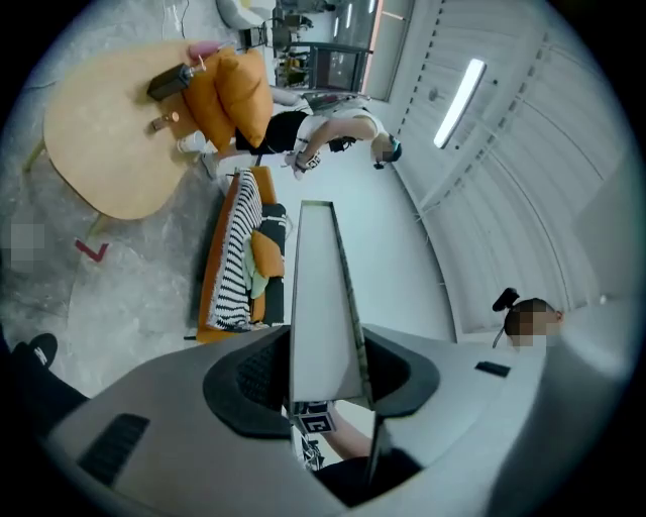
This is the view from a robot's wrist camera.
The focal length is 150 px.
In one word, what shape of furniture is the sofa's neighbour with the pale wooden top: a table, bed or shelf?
Table

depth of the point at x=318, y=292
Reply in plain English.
From where the picture was taken, the point at x=318, y=292 is about 0.3 ft away.

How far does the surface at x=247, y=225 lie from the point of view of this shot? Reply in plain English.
The surface at x=247, y=225 has a depth from the camera of 3.9 ft.

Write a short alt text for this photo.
A sideways fisheye view from a gripper shows a room with a wooden table, a sofa with cushions, and people nearby.

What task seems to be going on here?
Someone seems to be handling orange cushions between the table and the sofa while the gripper's camera records.

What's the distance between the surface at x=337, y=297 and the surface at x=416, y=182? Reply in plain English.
The actual distance between the surface at x=337, y=297 and the surface at x=416, y=182 is close to 9.9 ft.

